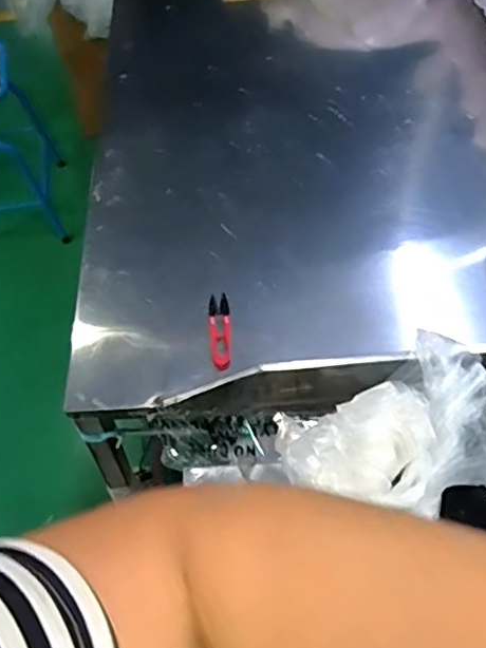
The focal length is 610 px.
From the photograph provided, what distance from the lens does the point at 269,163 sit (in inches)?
34.23

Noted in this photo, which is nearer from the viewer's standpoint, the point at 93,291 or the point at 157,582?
the point at 157,582

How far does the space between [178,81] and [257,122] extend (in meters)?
0.16

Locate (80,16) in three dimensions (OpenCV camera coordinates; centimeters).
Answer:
(-49.9, -94.8, 181.4)

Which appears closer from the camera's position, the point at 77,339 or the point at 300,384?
the point at 300,384

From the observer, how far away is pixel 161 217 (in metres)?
0.81

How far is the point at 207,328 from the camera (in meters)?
0.70

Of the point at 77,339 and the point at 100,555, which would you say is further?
the point at 77,339

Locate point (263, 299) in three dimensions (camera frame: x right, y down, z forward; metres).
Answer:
(0.024, -0.030, 0.725)

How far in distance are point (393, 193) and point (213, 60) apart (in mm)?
400

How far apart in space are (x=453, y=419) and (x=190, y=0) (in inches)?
41.71

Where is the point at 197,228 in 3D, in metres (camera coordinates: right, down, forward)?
(-0.062, -0.128, 0.801)

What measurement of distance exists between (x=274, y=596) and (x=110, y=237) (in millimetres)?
639

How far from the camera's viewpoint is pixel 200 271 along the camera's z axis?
2.470 ft

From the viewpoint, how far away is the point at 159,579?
0.751 feet

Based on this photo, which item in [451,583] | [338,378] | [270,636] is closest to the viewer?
[451,583]

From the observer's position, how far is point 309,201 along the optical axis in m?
0.83

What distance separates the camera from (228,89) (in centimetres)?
98.0

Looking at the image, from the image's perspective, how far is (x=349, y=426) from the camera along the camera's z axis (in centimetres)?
49.2

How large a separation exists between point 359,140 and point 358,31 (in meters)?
0.62

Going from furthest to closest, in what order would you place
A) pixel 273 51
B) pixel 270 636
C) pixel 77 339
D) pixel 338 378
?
1. pixel 273 51
2. pixel 77 339
3. pixel 338 378
4. pixel 270 636

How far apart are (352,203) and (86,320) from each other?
1.280 feet

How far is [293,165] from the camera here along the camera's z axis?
86.8 cm
